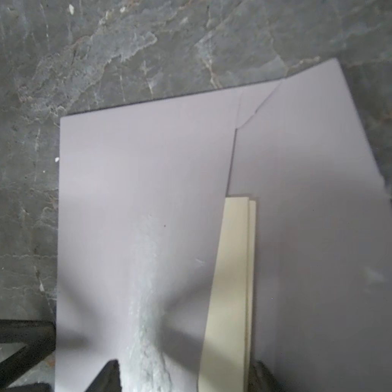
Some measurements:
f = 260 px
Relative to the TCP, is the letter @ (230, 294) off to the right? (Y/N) Y
